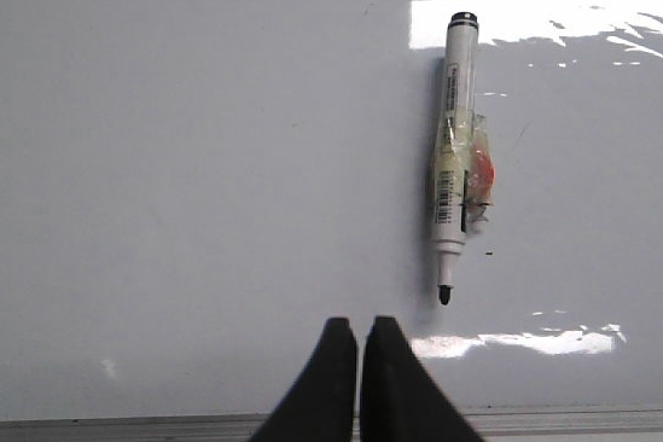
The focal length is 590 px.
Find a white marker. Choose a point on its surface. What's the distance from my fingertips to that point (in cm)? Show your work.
Where the fingertips would meet: pixel (358, 360), depth: about 11.6 cm
White marker: pixel (454, 167), depth: about 26.2 cm
Forward = object depth - fingertip depth = 26.2 - 11.6 = 14.6 cm
Right of the fingertips: about 4.2 cm
Down from the fingertips: about -4.3 cm
Distance = sqrt(forward^2 + right^2 + down^2) = sqrt(14.6^2 + 4.2^2 + (-4.3)^2) = 15.8 cm
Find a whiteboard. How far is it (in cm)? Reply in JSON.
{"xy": [191, 167], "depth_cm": 28.7}
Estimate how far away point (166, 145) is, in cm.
29.0
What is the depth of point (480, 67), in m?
0.302
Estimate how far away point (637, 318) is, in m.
0.270
